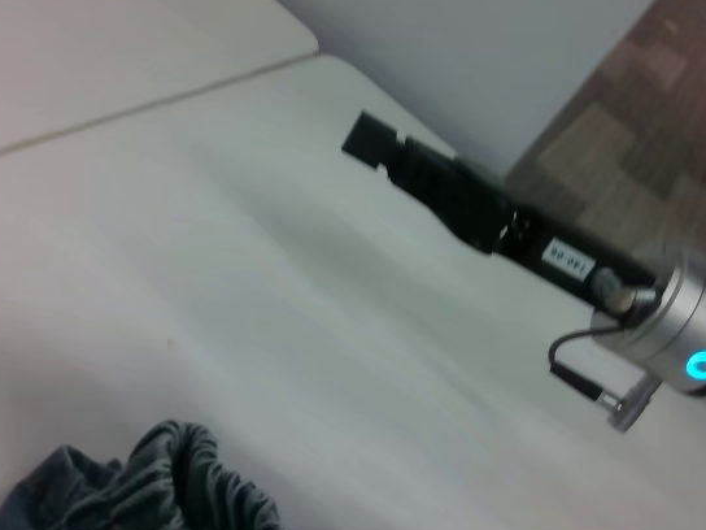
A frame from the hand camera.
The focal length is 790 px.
[request] How much distance separates the camera from pixel (426, 26), in centimetres?
[reply] 70.6 centimeters
[request] What's the distance from my viewpoint to pixel (366, 477), in centimetres?
[reply] 40.2 centimeters
[request] Check if pixel (239, 53) is closer to camera than pixel (273, 243).
[reply] No
